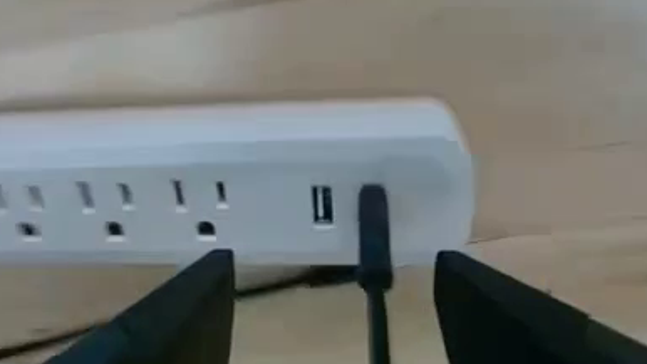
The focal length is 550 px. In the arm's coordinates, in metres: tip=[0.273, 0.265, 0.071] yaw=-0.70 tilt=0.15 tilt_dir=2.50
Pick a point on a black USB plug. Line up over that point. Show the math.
Black USB plug: pixel (371, 228)
Going straight down, the gripper lands at: (349, 183)
Gap right in the picture ≈ 0.006 m
Gap up in the picture ≈ -0.008 m
Picture right, in the arm's axes = (cos(yaw), sin(yaw)) = (cos(-0.70), sin(-0.70)) = (0.765, -0.644)
Picture up, in the arm's axes = (-sin(yaw), cos(yaw)) = (0.644, 0.765)
Move = gap right × picture right + gap up × picture up = 0.006 × (0.765, -0.644) + (-0.008) × (0.644, 0.765) = (-0.001, -0.010) m
Target = tip + move = (0.273, 0.265) + (-0.001, -0.010) = (0.272, 0.255) m
Distance to move = √((-0.001)² + (-0.010)²) = 0.010 m
Lined up before the move (within 0.02 m)? 0.010 < 0.02, so yes
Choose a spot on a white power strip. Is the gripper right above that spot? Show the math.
White power strip: pixel (183, 183)
Going straight down, the gripper lands at: (349, 183)
Gap right in the picture ≈ -0.050 m
Gap up in the picture ≈ -0.003 m
Picture right, in the arm's axes = (cos(yaw), sin(yaw)) = (cos(-0.70), sin(-0.70)) = (0.765, -0.644)
Picture up, in the arm's axes = (-sin(yaw), cos(yaw)) = (0.644, 0.765)
Move = gap right × picture right + gap up × picture up = -0.050 × (0.765, -0.644) + (-0.003) × (0.644, 0.765) = (-0.040, 0.030) m
Target = tip + move = (0.273, 0.265) + (-0.040, 0.030) = (0.233, 0.295) m
Distance to move = √((-0.040)² + 0.030²) = 0.050 m
Lined up (within 0.02 m)? 0.050 ≥ 0.02, so no
